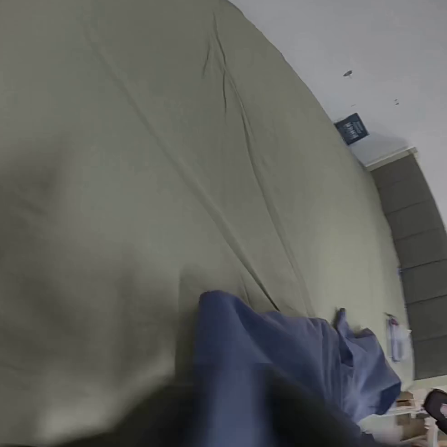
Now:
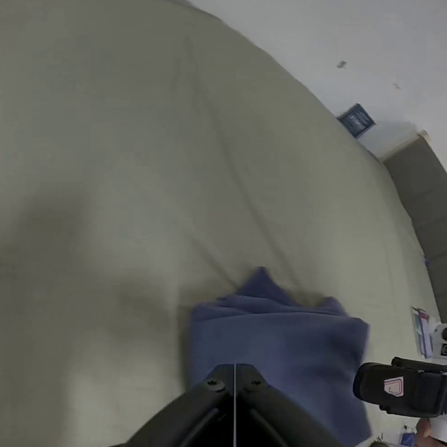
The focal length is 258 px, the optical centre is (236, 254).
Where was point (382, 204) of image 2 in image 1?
[367, 212]
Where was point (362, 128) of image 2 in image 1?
[355, 137]
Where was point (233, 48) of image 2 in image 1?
[251, 39]
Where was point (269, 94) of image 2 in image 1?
[279, 90]
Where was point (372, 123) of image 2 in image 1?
[365, 133]
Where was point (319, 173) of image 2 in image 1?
[318, 173]
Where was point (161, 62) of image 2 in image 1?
[189, 40]
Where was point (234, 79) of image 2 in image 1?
[251, 70]
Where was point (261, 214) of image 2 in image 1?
[269, 203]
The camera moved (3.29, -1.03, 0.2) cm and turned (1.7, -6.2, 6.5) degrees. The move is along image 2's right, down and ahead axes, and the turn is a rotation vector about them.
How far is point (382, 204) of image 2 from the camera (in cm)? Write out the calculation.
In image 1: (367, 212)
Lens distortion: too large to triangulate
Depth ≈ 77.3 cm
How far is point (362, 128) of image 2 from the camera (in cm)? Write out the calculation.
In image 1: (355, 137)
Lens distortion: too large to triangulate
Depth ≈ 113.7 cm
